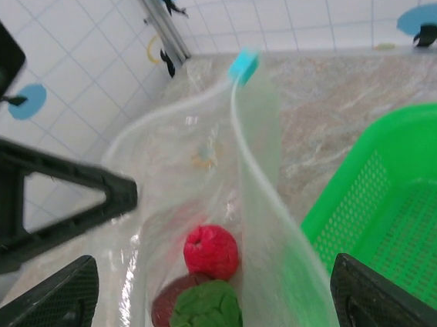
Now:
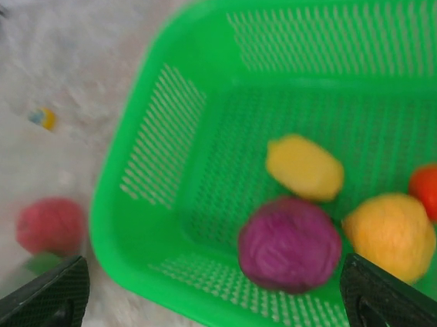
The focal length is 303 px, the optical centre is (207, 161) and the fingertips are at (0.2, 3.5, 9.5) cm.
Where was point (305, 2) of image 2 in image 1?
out of view
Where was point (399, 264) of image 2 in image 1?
out of view
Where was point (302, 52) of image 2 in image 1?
out of view
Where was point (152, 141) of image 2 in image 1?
[348, 206]
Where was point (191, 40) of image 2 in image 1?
[401, 136]
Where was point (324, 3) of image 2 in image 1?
out of view
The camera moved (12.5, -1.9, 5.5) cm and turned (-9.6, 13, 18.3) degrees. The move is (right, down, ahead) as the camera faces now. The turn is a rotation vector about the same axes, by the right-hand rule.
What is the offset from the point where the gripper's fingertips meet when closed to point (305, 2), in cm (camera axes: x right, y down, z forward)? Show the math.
Same point in image 1: out of view, so can't triangulate
Estimated depth ≈ 24.0 cm
Right of the camera ≈ 7.8 cm
Down from the camera ≈ -12.8 cm
From the fingertips = (right, down, depth) - fingertips = (7.8, -12.8, 24.0) - (0.2, 3.5, 9.5) = (7.6, -16.3, 14.5) cm
Between the fingers? no
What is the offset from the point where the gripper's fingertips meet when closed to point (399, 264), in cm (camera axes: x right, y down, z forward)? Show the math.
Same point in image 1: out of view, so can't triangulate
Estimated depth ≈ 19.3 cm
Right of the camera ≈ 12.4 cm
Down from the camera ≈ 6.7 cm
From the fingertips = (right, down, depth) - fingertips = (12.4, 6.7, 19.3) - (0.2, 3.5, 9.5) = (12.2, 3.2, 9.8) cm
Between the fingers? no
